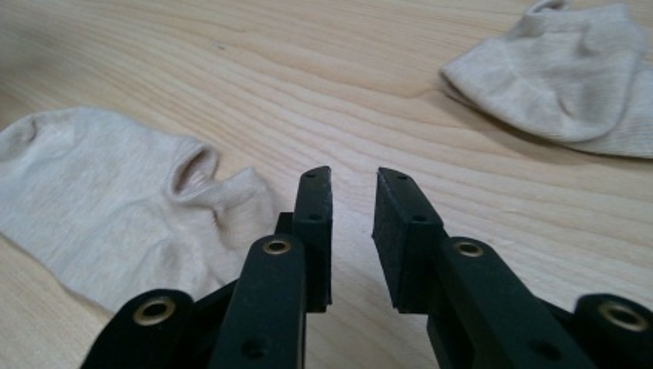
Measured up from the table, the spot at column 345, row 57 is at 0.0 cm.
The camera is 12.7 cm above the table.
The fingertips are 2.9 cm off the table.
